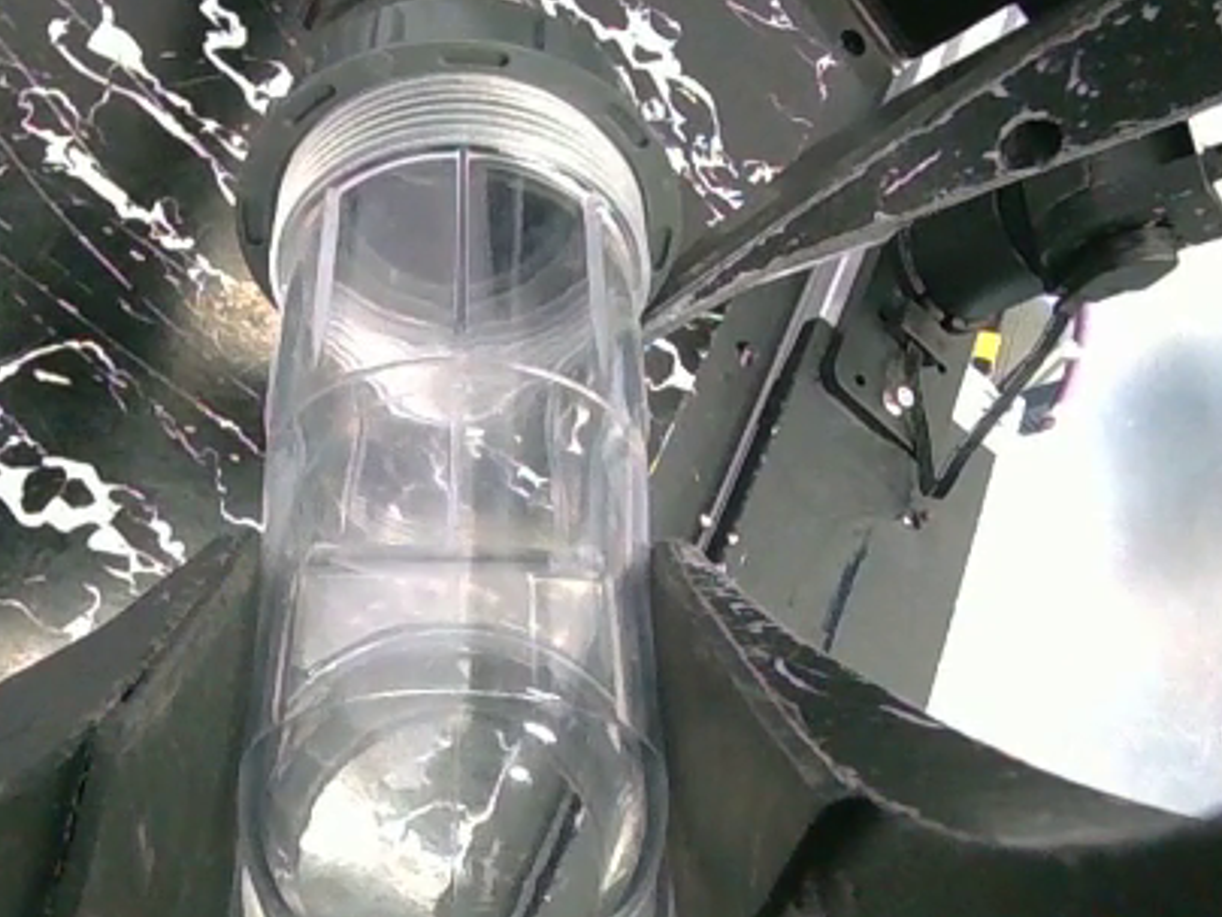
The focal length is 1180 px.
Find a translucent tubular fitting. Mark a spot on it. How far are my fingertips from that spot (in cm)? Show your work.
Where the fingertips would meet: at (452, 570), depth ≈ 14.9 cm
Translucent tubular fitting: at (452, 770), depth ≈ 11.3 cm
Forward = object depth - fingertip depth = 11.3 - 14.9 = -3.6 cm
Right of the fingertips ≈ 0.0 cm
Down from the fingertips ≈ 1.5 cm
Straight-line distance = √(forward² + right² + down²) = √((-3.6)² + 0.0² + 1.5²) = 3.9 cm
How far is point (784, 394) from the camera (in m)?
0.52
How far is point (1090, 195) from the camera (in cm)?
45.5
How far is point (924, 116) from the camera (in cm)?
18.3
